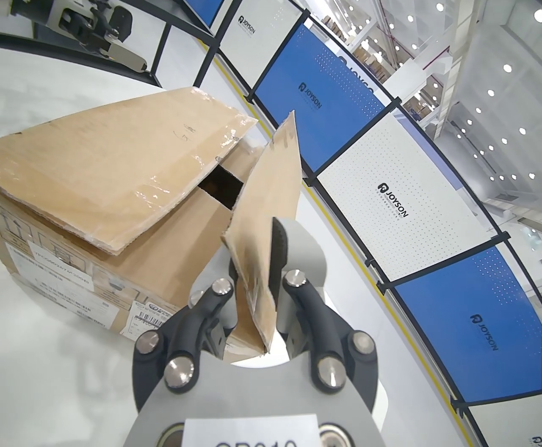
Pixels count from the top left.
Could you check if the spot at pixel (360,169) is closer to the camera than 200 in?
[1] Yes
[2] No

[1]

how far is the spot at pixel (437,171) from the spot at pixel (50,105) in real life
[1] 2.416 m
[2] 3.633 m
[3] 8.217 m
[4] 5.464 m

[1]

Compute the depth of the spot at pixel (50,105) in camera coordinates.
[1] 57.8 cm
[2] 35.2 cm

[2]

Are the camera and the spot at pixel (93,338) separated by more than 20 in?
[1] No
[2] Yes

[1]

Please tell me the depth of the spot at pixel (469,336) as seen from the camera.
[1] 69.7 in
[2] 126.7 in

[1]

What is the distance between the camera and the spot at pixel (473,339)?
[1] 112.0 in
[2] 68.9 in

[2]

